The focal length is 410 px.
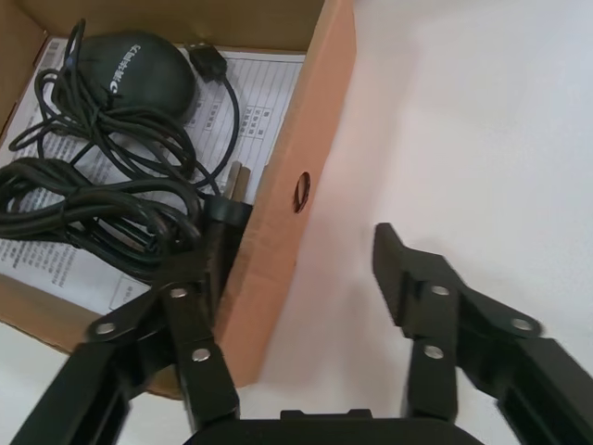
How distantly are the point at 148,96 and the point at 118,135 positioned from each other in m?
0.034

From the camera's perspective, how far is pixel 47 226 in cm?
20.5

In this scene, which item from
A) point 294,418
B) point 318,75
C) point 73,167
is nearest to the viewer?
point 294,418

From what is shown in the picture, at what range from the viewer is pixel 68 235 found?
0.207 metres

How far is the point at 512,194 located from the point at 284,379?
12.7cm

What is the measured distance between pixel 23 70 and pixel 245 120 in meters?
0.179

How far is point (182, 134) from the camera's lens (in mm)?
207

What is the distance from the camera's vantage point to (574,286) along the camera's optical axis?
6.23 inches

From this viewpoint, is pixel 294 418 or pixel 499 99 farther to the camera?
pixel 499 99

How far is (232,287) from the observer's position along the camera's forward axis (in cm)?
14.0

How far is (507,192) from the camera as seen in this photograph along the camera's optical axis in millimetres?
172

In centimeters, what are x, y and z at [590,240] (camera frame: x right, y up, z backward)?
(11.4, -0.7, -16.0)

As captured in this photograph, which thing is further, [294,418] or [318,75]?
[318,75]

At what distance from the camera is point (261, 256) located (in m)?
0.149

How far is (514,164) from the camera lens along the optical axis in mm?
174

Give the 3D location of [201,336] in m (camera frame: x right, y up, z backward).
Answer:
(-0.023, -0.028, -0.096)

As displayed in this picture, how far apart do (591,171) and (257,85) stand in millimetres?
159

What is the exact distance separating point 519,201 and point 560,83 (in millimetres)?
54

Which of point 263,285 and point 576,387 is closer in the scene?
point 576,387

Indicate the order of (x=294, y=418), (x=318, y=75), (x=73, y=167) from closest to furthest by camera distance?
(x=294, y=418) → (x=318, y=75) → (x=73, y=167)

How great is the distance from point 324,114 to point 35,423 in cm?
14.6

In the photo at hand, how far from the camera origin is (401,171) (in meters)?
0.187

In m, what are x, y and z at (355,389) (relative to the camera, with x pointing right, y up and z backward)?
(0.025, -0.071, -0.172)
